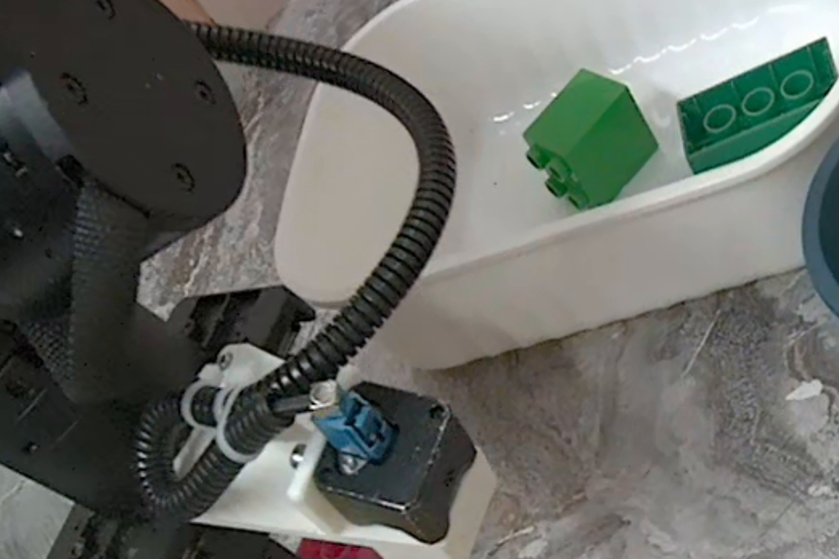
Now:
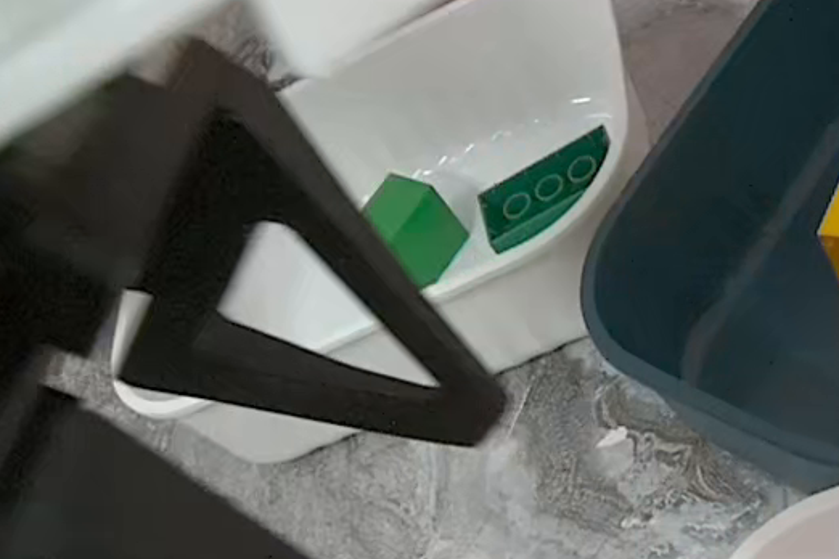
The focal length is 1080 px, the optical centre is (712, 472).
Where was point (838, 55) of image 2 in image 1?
out of view
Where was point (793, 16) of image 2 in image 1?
out of view
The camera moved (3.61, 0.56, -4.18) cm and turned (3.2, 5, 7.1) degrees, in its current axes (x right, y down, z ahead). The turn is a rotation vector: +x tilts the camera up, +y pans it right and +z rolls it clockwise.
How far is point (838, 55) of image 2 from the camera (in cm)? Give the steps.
In image 1: out of view, so can't triangulate
Depth by eye ≈ 43.5 cm
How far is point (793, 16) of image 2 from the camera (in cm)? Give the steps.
In image 1: out of view, so can't triangulate
Depth by eye ≈ 41.2 cm
